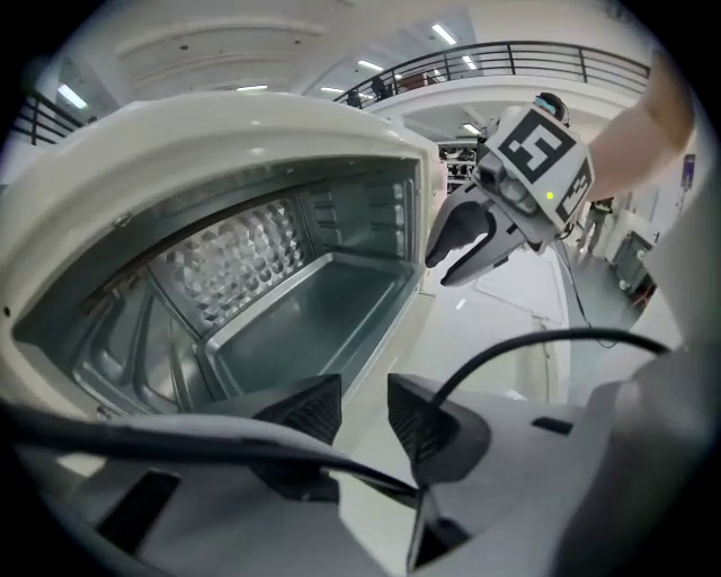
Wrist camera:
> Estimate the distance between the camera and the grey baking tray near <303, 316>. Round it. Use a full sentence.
The z-distance from the camera to the grey baking tray near <303, 316> is 0.23 meters.
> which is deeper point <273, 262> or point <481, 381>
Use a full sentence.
When point <273, 262> and point <481, 381> are compared by camera distance, the farther is point <273, 262>.
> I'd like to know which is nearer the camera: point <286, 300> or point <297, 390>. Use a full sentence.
Comparing point <286, 300> with point <297, 390>, the nearer to the camera is point <297, 390>.
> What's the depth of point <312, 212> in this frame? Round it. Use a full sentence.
The z-distance from the camera to point <312, 212> is 0.33 meters.
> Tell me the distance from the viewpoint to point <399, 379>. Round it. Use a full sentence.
The distance between the camera and point <399, 379> comes out to 0.09 meters.
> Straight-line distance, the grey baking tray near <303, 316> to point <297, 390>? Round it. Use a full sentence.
From the grey baking tray near <303, 316> to point <297, 390> it is 0.17 meters.
